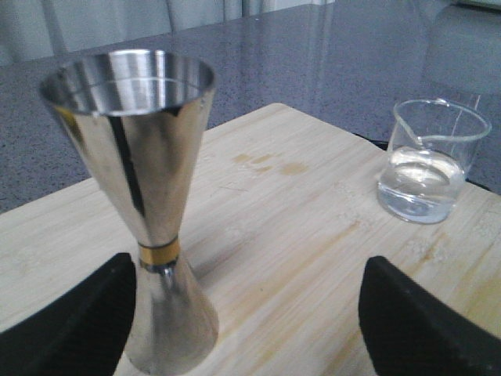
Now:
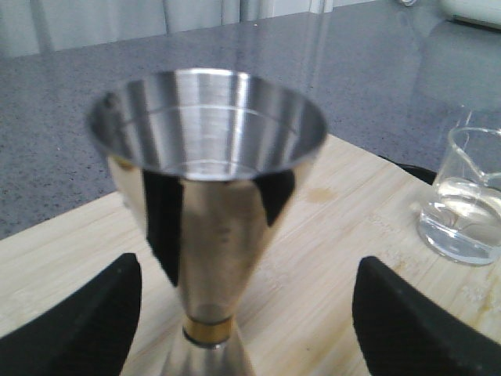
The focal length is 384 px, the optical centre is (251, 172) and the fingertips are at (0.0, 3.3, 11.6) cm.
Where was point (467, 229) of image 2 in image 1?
[421, 193]
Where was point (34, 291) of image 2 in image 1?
[37, 247]
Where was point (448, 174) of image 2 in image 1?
[401, 144]
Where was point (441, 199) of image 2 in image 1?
[396, 167]
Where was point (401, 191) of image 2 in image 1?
[370, 163]
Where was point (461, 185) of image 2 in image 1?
[412, 153]
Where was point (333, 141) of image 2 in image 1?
[313, 122]
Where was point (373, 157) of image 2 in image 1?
[348, 135]
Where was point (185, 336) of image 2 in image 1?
[141, 264]
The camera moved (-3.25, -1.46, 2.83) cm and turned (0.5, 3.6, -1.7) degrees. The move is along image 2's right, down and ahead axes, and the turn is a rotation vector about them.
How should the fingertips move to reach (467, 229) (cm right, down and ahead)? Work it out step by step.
In image 1: (421, 193)
Lens distortion: small
Without the rotation = (421, 193) rotated by (-0.5, -3.6, 1.7) degrees = (392, 200)
Parallax in x = 392 − 467 = -75 px
Pixels from centre = 392 − 251 = 141 px
Depth = (focal length × move right − pixels from centre × move ahead) ÷ parallax = (384 × (-3.25) − 141 × 2.83) ÷ (-75) = (-1248 − 399.03) ÷ (-75) = -1647.03 ÷ (-75) = 22.0 cm
Right of the camera ≈ 12.2 cm
Down from the camera ≈ 3.3 cm
From the fingertips = (right, down, depth) − fingertips = (12.2, 3.3, 22.0) − (0.0, 3.3, 11.6) = (12.2, 0.0, 10.4) cm
Between the fingers? no
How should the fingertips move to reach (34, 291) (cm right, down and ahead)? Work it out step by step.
In image 1: (37, 247)
Lens distortion: small
Without the rotation = (37, 247) rotated by (-0.5, -3.6, 1.7) degrees = (1, 246)
Parallax in y = 246 − 291 = -45 px
Pixels from centre = 246 − 172 = 74 px
Depth = (focal length × move down − pixels from centre × move ahead) ÷ parallax = (384 × (-1.46) − 74 × 2.83) ÷ (-45) = (-560.64 − 209.42) ÷ (-45) = -770.06 ÷ (-45) = 17.1 cm
Right of the camera ≈ -9.5 cm
Down from the camera ≈ 5.2 cm
From the fingertips = (right, down, depth) − fingertips = (-9.5, 5.2, 17.1) − (0.0, 3.3, 11.6) = (-9.5, 1.9, 5.5) cm
Between the fingers? no
